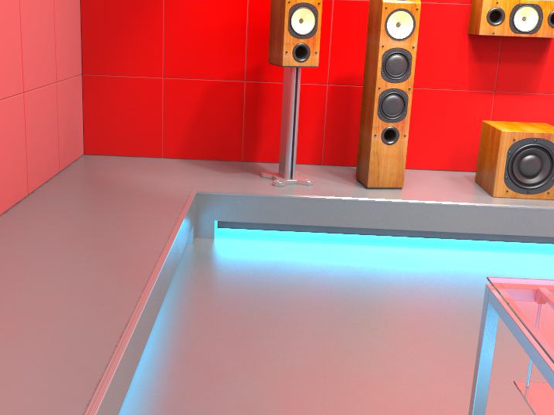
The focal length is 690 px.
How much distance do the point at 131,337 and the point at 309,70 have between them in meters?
2.55

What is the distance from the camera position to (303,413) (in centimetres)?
208

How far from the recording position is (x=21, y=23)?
10.2 feet

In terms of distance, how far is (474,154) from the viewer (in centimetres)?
428

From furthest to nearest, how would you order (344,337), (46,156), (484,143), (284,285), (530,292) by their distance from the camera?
(484,143) → (46,156) → (284,285) → (344,337) → (530,292)

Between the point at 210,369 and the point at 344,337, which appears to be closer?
the point at 210,369

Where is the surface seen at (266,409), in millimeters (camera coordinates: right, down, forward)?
(-31, 611, 2092)

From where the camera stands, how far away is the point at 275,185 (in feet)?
12.2

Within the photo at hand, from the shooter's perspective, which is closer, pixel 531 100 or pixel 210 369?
pixel 210 369

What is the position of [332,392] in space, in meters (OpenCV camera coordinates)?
(0.17, 0.59, 2.21)

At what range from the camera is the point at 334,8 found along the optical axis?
4042 mm

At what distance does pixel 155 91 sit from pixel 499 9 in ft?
6.67

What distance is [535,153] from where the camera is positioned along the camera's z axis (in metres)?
3.67

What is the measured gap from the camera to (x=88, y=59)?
4122 mm

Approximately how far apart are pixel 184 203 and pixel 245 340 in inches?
39.2

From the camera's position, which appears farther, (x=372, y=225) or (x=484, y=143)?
(x=484, y=143)

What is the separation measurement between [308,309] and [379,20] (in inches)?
63.2

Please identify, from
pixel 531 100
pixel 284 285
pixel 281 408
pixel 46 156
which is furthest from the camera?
pixel 531 100

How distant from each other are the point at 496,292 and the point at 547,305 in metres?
0.10

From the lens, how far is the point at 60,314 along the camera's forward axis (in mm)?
2071

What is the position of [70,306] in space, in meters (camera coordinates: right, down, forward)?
(-0.64, 0.31, 2.13)

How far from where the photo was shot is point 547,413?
127 cm

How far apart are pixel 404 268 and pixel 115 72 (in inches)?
83.0
